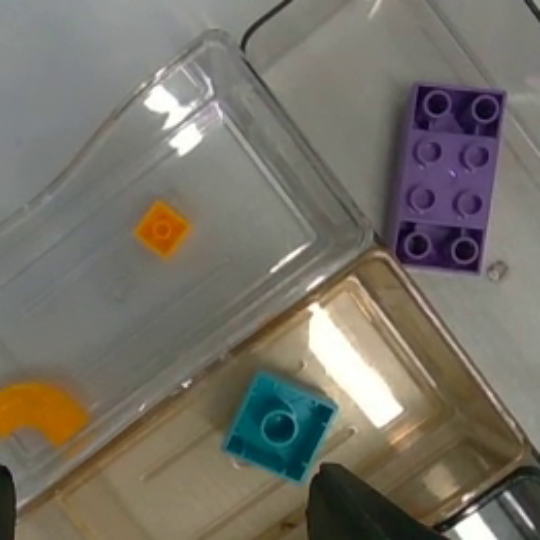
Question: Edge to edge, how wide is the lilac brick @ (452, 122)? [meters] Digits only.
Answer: 0.032

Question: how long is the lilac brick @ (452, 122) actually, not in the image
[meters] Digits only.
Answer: 0.062

